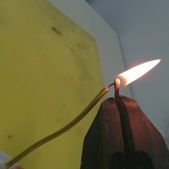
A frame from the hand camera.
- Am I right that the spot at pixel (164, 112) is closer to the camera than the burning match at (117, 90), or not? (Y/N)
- N.
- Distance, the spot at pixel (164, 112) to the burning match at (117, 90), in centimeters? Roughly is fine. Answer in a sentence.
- The spot at pixel (164, 112) and the burning match at (117, 90) are 50cm apart.
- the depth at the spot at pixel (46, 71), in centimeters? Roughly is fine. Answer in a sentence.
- In camera coordinates, the spot at pixel (46, 71) has a depth of 28cm.
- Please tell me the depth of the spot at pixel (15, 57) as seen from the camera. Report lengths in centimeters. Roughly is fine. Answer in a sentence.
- The spot at pixel (15, 57) appears at a camera distance of 24cm.
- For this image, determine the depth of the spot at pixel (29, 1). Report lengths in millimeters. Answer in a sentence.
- The spot at pixel (29, 1) appears at a camera distance of 314mm.
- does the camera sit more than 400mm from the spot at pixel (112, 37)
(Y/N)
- Y.
